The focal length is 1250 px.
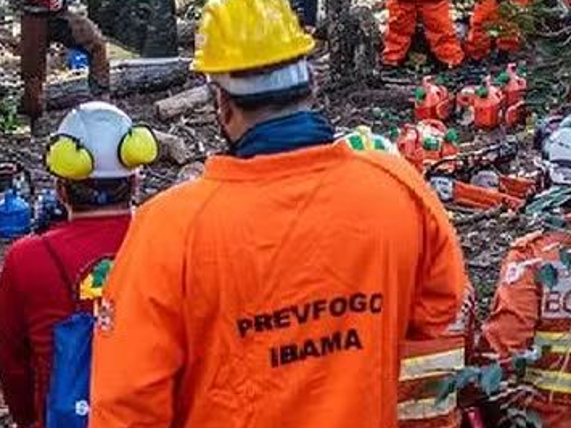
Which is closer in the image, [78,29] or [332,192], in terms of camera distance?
[332,192]

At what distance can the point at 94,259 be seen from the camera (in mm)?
3401

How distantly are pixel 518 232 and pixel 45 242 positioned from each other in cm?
413

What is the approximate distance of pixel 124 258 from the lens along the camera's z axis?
2.71 meters

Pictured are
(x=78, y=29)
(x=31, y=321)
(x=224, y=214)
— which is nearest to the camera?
(x=224, y=214)

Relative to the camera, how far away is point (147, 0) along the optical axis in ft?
42.7

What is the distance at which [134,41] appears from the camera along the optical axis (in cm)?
1312

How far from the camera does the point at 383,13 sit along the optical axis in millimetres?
15056

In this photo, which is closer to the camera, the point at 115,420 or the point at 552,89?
the point at 115,420

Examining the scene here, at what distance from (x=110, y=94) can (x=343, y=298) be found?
29.5ft

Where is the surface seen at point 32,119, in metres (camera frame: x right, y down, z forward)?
(-2.19, -0.81, 10.67)

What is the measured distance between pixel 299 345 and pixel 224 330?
0.16 metres

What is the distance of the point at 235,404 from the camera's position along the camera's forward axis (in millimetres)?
2706

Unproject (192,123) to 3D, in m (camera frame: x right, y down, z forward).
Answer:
(-0.80, -0.78, 10.71)

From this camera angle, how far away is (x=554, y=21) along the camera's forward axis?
9449mm

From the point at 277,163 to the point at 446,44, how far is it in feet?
29.6

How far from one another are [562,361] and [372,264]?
115 cm

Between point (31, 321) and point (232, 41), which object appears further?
point (31, 321)

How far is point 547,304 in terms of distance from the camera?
363cm

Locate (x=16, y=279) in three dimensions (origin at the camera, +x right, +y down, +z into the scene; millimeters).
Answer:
(-743, 182, 3422)

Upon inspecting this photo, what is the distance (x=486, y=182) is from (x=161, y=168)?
2.60 metres

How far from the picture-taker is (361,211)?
105 inches

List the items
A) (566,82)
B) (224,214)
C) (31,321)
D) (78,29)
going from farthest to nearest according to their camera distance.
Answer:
(78,29), (566,82), (31,321), (224,214)
